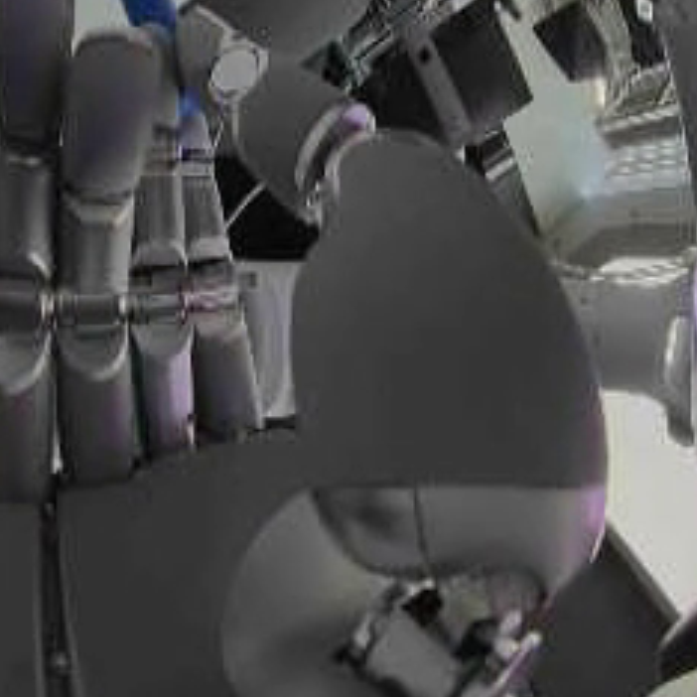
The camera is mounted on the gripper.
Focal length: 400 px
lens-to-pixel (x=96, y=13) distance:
0.11 m
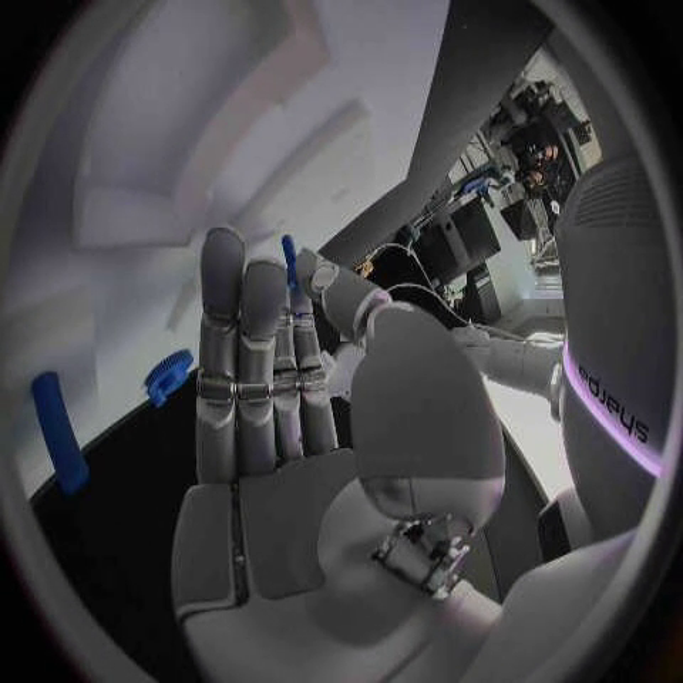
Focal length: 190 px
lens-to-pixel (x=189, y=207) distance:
0.06 m
